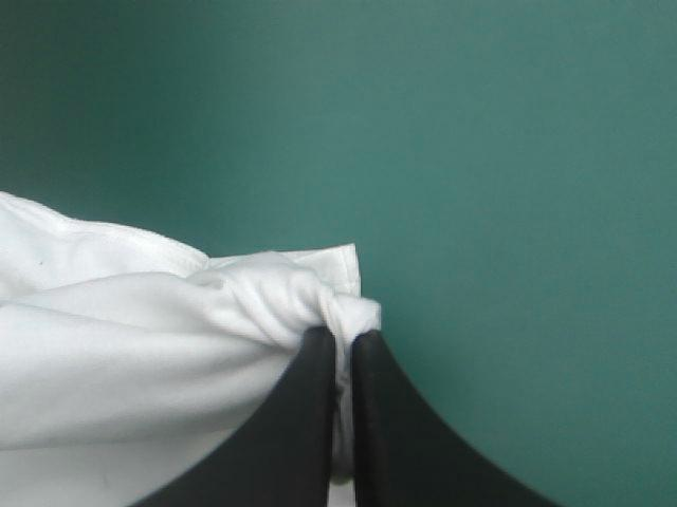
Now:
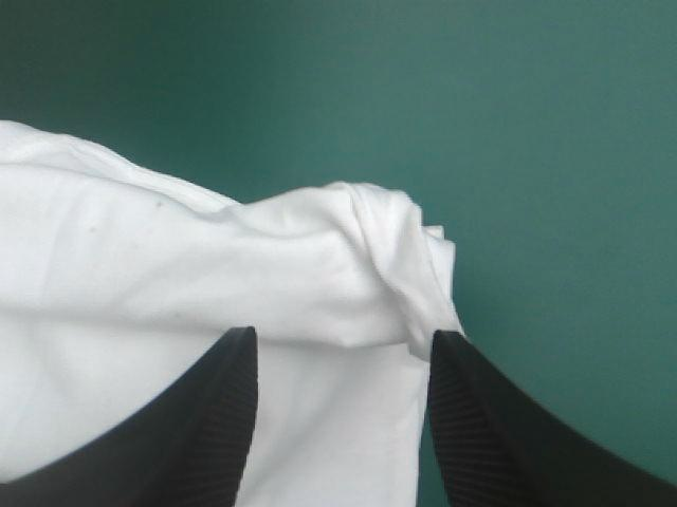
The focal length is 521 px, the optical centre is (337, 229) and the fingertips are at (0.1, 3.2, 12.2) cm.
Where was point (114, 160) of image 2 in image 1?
[48, 211]
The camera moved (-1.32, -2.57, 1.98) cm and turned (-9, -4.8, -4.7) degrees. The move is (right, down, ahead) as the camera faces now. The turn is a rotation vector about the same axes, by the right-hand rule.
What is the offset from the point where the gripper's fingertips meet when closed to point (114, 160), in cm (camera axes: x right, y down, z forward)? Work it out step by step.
In image 1: (48, 211)
Lens distortion: small
Without the rotation = (48, 211) rotated by (9, 4.8, 4.7) degrees = (103, 109)
Shift in y = 109 − 160 = -51 px
Pixels from centre = 109 − 229 = -120 px
Depth = (focal length × move down − pixels from centre × move ahead) ÷ shift = (521 × (-2.57) − (-120) × 1.98) ÷ (-51) = (-1338.97 − (-237.6)) ÷ (-51) = -1101.37 ÷ (-51) = 21.6 cm
Right of the camera ≈ -9.1 cm
Down from the camera ≈ -2.8 cm
Offset = (right, down, depth) − fingertips = (-9.1, -2.8, 21.6) − (0.1, 3.2, 12.2) = (-9.2, -6.0, 9.4) cm
Between the fingers? no
